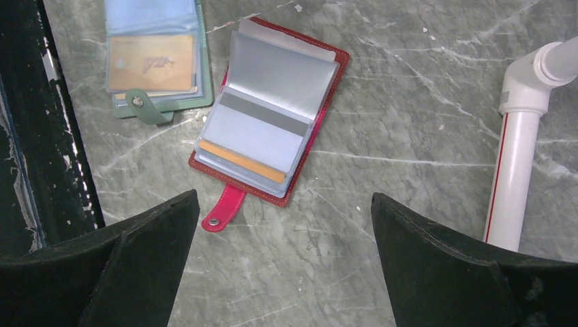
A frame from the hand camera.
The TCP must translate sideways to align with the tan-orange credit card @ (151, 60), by 13.6 cm left.
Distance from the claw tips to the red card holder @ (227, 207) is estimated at 14.6 cm.
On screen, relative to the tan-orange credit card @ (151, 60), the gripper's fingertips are lower.
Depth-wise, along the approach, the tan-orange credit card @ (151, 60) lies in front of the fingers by 18.1 cm.
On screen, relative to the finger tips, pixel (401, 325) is lower.
